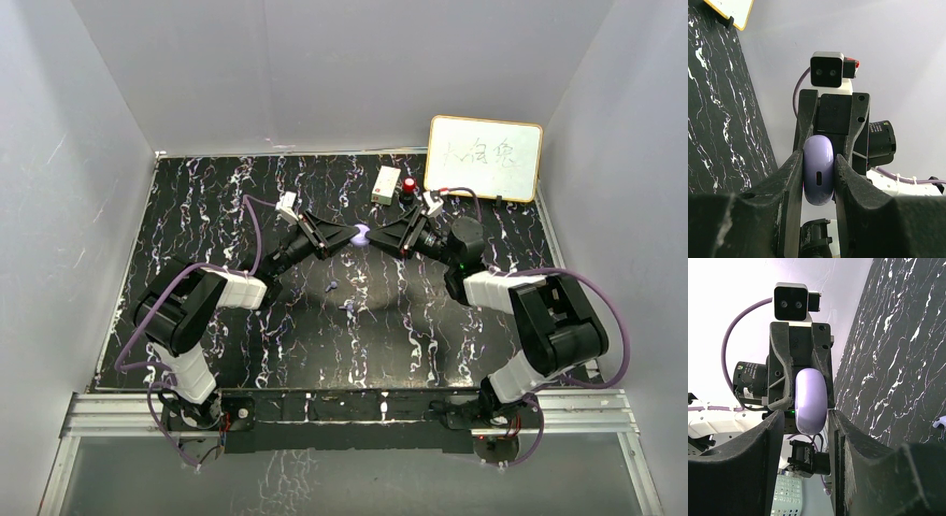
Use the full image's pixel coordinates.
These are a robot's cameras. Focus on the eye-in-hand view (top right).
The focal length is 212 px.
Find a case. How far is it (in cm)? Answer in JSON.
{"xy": [818, 170], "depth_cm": 13.0}
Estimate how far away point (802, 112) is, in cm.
23.8
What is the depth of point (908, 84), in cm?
66.9
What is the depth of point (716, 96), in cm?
41.1
